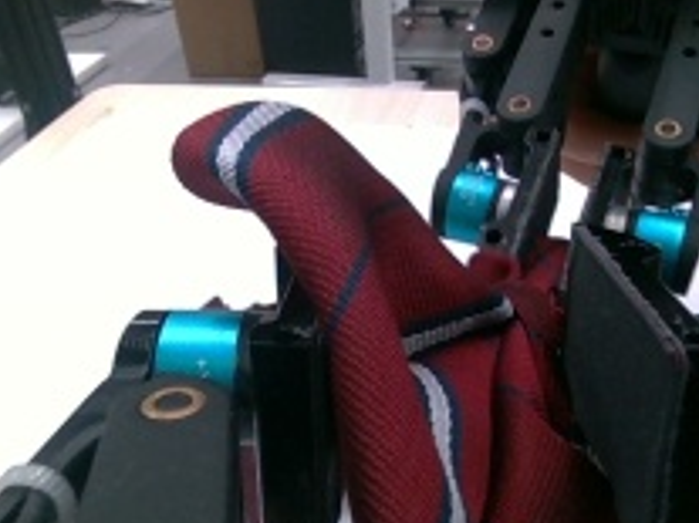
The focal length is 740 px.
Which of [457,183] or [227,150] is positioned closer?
[227,150]

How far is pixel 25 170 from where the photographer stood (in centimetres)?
56.6

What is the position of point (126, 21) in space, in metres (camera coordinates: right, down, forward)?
(-0.882, -0.955, 2.944)

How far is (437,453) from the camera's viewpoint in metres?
0.082

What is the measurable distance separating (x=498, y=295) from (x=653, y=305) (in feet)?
0.102

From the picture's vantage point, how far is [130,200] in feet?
1.597

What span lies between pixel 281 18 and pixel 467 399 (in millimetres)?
2155

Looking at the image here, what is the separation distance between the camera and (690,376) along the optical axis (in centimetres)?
6.8

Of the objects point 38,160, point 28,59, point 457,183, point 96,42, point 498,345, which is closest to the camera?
point 498,345

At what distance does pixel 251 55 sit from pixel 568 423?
2231 mm

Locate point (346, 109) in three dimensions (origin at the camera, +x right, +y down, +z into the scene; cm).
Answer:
(-0.2, -12.3, 59.3)

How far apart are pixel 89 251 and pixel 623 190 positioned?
356mm

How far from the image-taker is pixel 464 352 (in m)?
0.098

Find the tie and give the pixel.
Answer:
(417, 403)

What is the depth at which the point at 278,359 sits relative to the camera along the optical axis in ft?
0.257

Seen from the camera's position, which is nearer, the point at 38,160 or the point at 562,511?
the point at 562,511

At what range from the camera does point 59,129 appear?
63.8 centimetres

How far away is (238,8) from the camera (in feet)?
6.985
